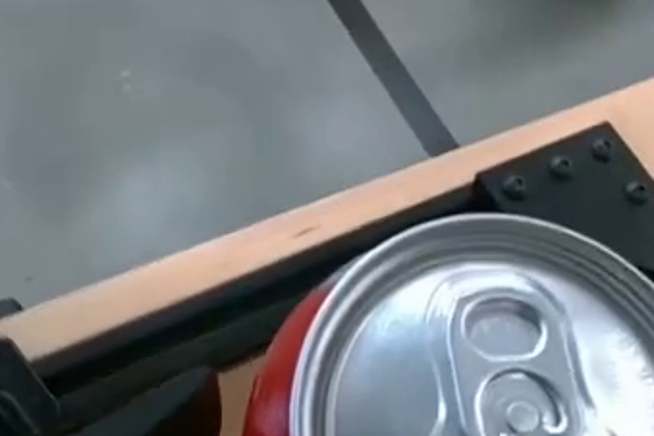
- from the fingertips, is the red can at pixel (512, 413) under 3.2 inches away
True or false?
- true
